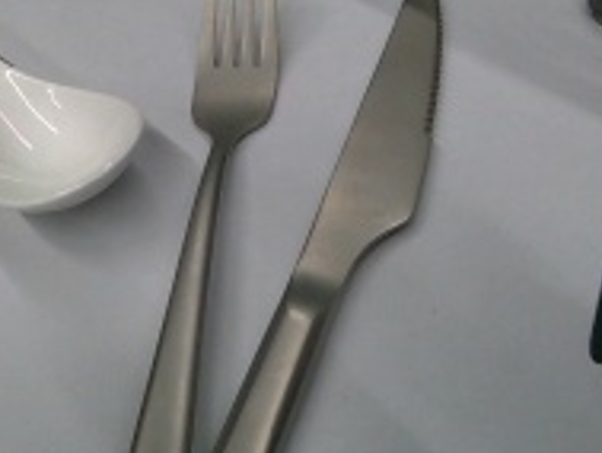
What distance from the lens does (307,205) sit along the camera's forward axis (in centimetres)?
17.1

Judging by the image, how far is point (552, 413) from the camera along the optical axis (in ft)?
0.46

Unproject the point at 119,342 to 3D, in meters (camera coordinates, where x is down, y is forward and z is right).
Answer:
(0.026, 0.152, -0.040)

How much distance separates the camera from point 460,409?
14.1cm

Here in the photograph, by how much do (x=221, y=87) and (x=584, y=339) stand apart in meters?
0.11

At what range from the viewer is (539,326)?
0.15 meters

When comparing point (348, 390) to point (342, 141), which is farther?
point (342, 141)

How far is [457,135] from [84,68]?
111 mm

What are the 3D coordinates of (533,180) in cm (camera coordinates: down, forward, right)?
(-1.1, 17.1, 5.3)

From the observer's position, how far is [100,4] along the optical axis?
0.22m

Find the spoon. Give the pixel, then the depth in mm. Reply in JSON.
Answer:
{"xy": [43, 126], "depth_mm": 177}

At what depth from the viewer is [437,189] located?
0.17 metres

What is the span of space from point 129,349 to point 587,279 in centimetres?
9.8

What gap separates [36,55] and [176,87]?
0.172 feet

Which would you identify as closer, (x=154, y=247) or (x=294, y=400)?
(x=294, y=400)

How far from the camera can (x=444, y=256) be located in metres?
0.16

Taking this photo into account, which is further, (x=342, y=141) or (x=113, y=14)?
(x=113, y=14)

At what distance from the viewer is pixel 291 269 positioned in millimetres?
161
